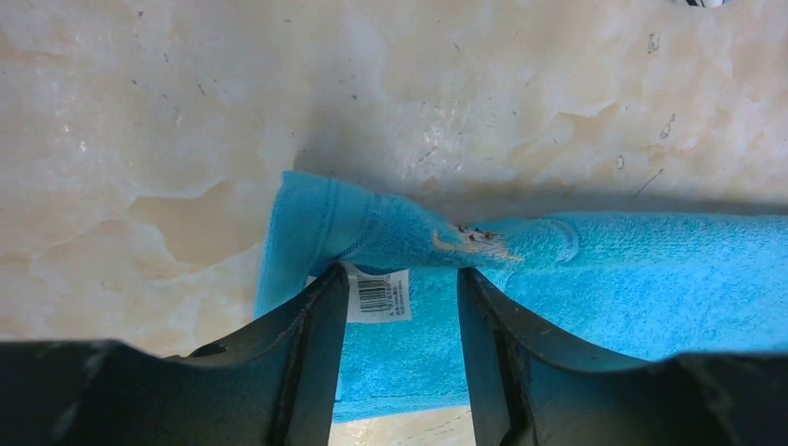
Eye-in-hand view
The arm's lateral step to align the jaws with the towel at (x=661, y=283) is 12.5 cm right.
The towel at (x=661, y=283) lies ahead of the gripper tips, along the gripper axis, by 2.0 cm.
